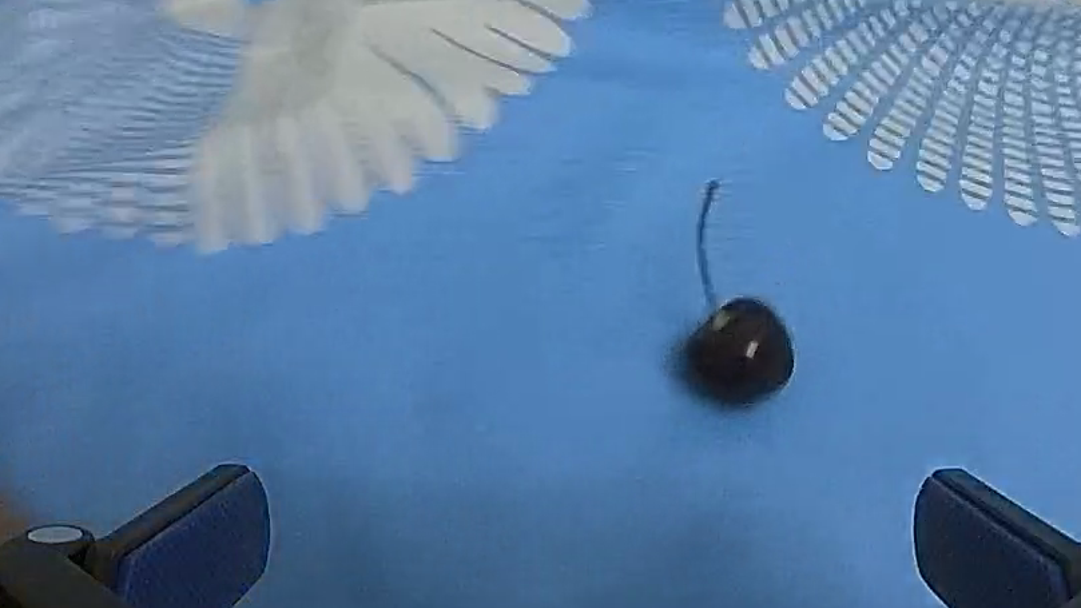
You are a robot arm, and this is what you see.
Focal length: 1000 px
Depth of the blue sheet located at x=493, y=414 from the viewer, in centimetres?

Around 24.3 centimetres.

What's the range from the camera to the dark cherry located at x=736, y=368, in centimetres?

Depth: 23.8 centimetres.

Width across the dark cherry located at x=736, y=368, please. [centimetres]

Just about 2.9 centimetres.

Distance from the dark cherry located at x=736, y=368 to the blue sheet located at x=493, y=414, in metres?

Best guess: 0.061 metres.

